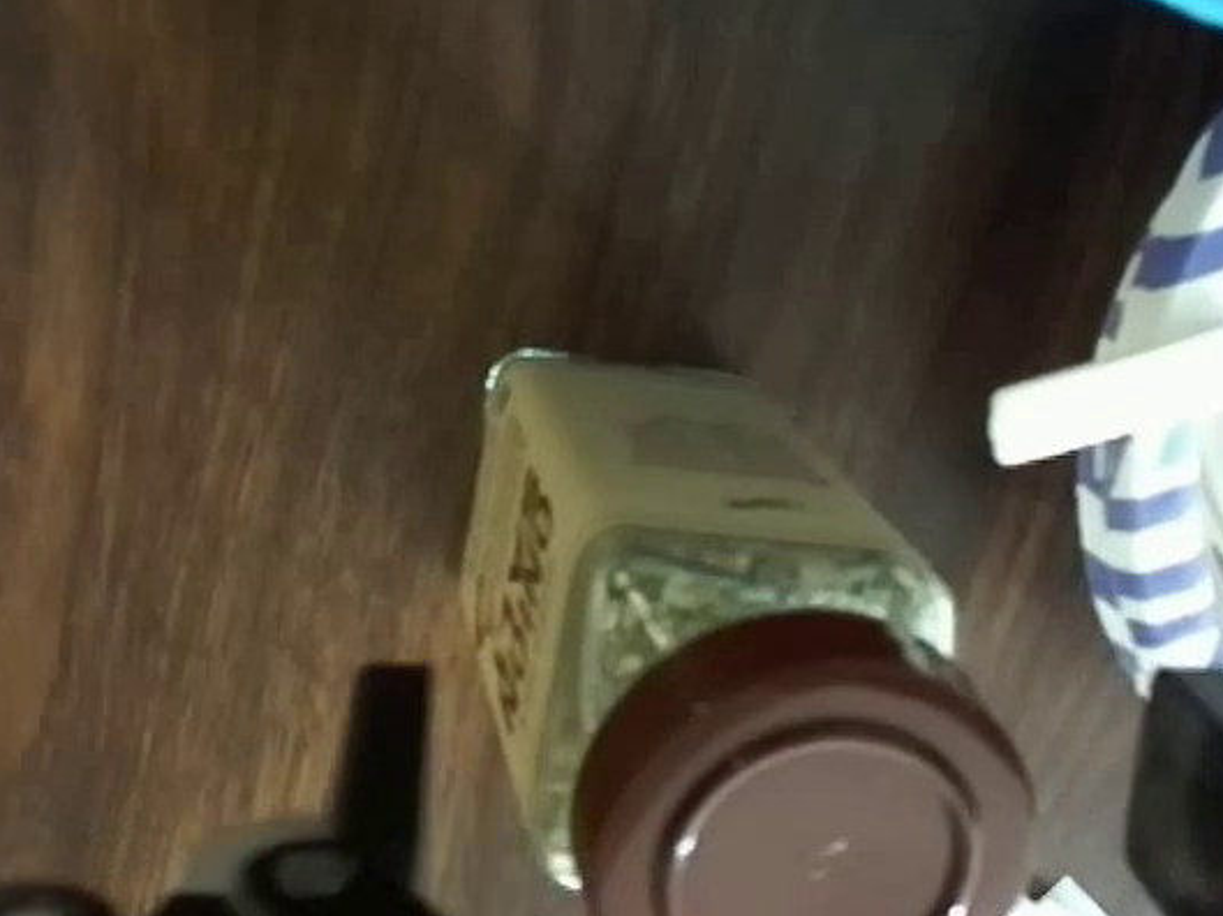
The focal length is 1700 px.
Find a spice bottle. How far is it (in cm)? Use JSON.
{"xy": [773, 794], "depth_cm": 16.0}
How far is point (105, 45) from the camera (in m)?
0.23
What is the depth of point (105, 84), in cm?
23.0
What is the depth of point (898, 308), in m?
0.26
